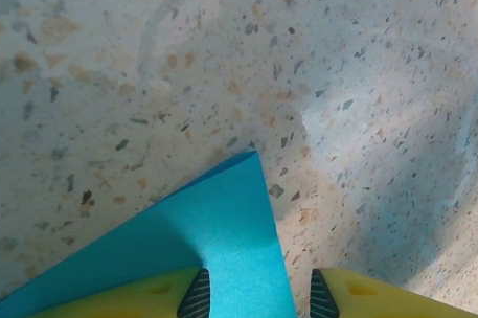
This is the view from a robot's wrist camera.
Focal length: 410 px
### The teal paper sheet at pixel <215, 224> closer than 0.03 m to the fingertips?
yes

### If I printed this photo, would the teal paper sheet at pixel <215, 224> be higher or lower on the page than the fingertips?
higher

